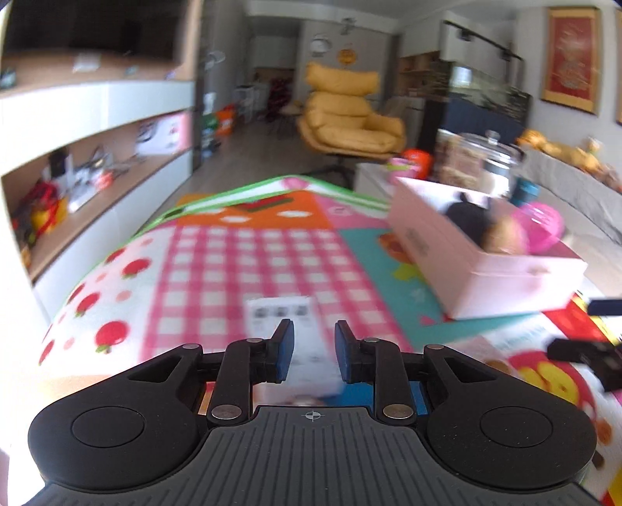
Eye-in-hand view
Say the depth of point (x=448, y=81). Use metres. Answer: 1.891 metres, roughly.
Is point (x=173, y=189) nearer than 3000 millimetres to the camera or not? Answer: Yes
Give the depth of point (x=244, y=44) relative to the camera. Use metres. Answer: I'd say 4.460 metres.
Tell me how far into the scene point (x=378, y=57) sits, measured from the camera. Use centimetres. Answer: Roughly 463.0 centimetres from the viewpoint.
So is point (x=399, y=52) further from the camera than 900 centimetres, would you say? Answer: No
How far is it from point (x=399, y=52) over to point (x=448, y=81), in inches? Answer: 125.6 inches
